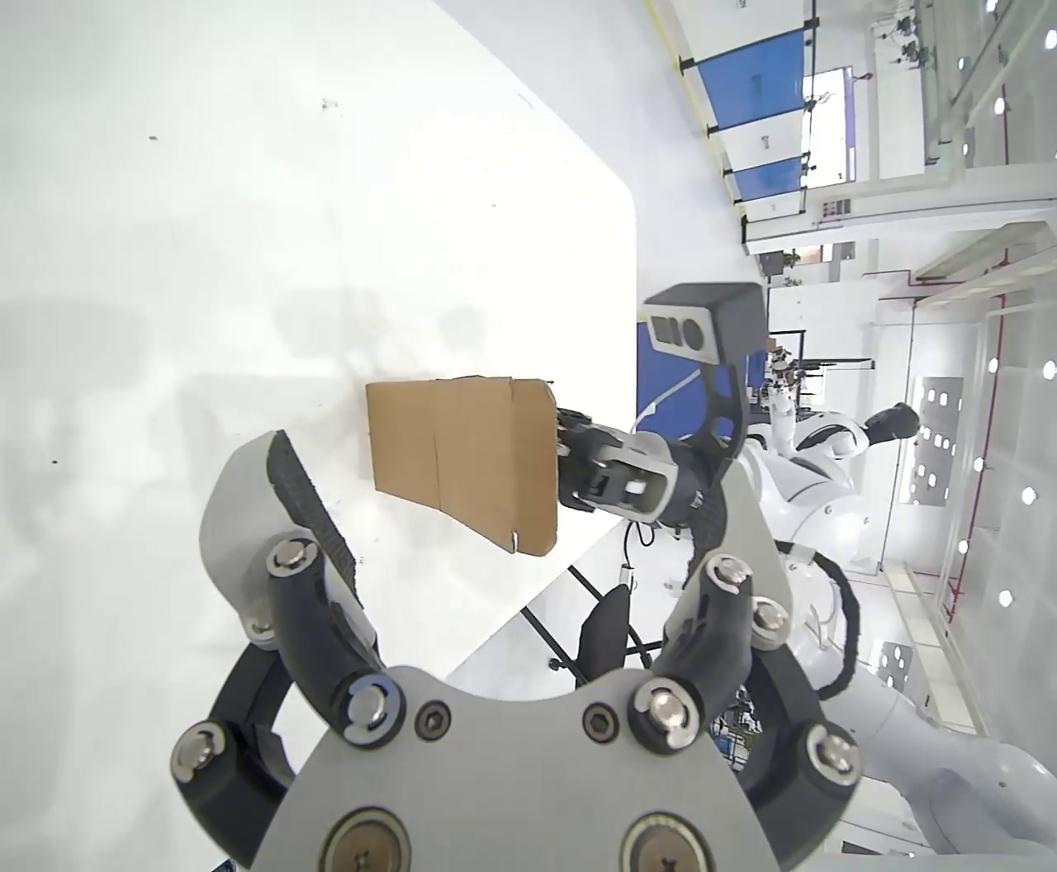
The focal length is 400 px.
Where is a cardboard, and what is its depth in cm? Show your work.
Location: (471, 449)
Edge pixels: (461, 378), (461, 522)
Size in pixels = 522 − 378 = 144 px
True size ≈ 7.6 cm
Depth = focal length × true size / size in pixels = 400 × 7.6 / 144 = 21.1 cm
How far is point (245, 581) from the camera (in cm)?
7.6
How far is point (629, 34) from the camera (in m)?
2.347
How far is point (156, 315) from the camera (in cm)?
17.9
